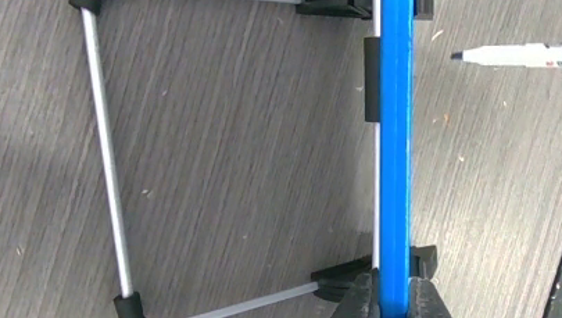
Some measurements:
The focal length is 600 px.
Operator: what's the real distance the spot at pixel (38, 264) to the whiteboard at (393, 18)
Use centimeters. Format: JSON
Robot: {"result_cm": 21.1}
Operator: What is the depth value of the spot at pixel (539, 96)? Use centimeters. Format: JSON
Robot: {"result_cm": 38.8}
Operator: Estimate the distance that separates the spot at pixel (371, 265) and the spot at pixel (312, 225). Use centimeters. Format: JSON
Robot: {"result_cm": 4.5}
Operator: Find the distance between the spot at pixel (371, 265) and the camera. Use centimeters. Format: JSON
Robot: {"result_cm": 33.7}
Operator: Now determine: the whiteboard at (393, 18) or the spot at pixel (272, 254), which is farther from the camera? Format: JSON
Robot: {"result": "spot at pixel (272, 254)"}
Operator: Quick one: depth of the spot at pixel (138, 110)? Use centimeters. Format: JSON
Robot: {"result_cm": 27.7}
